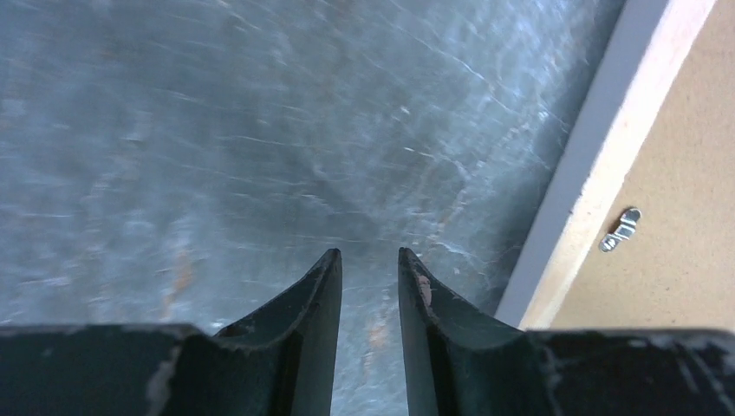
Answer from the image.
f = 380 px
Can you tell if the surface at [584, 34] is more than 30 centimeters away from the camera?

no

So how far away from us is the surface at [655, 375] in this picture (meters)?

0.031 meters

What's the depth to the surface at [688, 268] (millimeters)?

186 millimeters

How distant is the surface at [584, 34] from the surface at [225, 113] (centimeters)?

13.6 centimeters

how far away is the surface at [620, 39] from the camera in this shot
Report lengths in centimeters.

13.5 centimeters

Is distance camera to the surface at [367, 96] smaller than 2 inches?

no

